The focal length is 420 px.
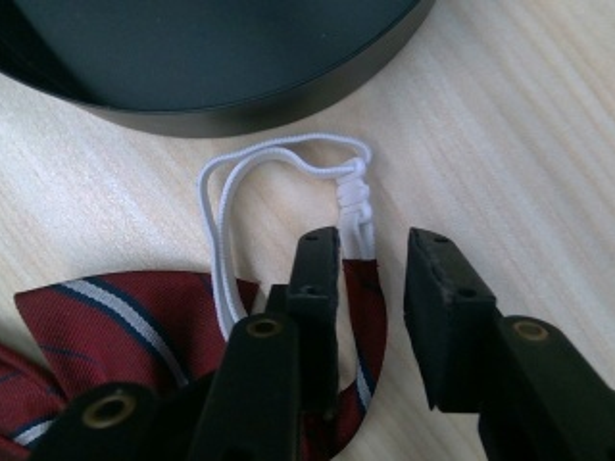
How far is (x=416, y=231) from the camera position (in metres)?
0.095

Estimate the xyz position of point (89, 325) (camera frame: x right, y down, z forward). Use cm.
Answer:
(-5.6, 2.4, 10.9)

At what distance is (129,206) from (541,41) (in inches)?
5.17

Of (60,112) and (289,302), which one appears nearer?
(289,302)

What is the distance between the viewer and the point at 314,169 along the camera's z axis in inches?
4.71

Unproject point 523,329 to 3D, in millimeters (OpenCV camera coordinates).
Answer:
(36, 16, 67)

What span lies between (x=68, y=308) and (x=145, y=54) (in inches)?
2.88

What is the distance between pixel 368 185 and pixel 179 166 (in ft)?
0.181

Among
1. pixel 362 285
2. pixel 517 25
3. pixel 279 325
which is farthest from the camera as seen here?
pixel 517 25

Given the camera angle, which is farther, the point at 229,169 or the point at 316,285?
the point at 229,169

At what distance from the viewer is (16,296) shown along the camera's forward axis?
10.6 centimetres

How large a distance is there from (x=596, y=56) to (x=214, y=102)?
0.115 metres

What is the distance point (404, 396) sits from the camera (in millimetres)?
123

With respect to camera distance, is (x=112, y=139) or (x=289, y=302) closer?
(x=289, y=302)

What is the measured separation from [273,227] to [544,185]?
8.2 centimetres

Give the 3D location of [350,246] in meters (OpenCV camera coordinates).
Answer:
(0.012, 0.005, 0.116)

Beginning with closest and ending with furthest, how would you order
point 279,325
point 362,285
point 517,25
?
point 279,325 < point 362,285 < point 517,25

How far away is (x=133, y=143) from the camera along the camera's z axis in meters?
0.124

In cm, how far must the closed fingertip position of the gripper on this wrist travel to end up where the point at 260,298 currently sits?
3.3

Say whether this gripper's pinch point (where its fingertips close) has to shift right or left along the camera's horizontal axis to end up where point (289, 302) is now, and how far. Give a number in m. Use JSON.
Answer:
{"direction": "left", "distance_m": 0.018}

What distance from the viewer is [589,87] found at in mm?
121

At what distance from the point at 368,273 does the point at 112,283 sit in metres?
0.067

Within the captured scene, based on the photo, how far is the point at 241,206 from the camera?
0.124 meters

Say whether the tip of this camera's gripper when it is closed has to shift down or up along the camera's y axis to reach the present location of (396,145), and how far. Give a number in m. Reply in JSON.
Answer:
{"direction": "up", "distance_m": 0.034}

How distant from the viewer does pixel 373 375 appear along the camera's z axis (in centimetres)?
11.4

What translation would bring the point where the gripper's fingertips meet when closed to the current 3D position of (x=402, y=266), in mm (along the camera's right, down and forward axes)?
(14, 2, 11)

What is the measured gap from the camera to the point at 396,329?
123 millimetres
